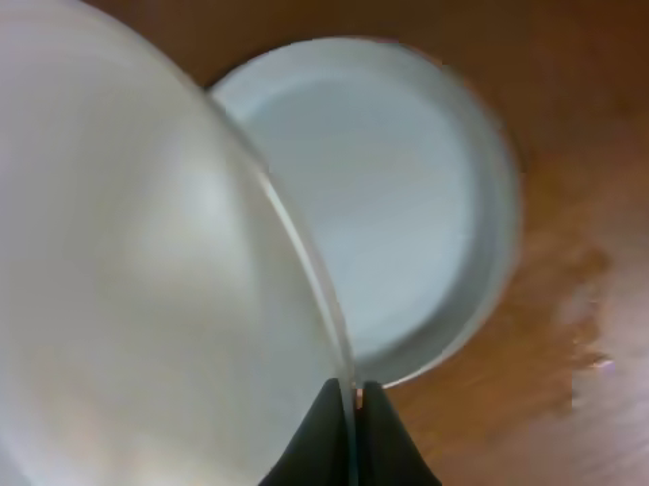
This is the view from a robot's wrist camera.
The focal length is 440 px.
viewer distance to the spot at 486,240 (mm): 231
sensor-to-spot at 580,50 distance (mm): 228
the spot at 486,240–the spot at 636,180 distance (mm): 85
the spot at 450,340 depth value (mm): 228
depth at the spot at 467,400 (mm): 234
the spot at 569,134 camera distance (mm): 227
